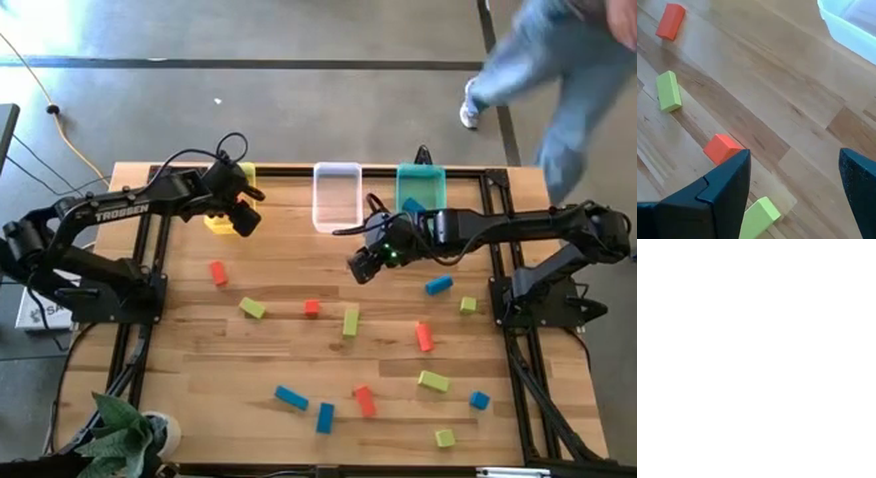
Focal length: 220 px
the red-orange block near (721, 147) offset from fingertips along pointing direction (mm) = 150
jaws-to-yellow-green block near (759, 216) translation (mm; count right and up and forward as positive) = -29, -134, 96
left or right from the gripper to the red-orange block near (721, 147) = left
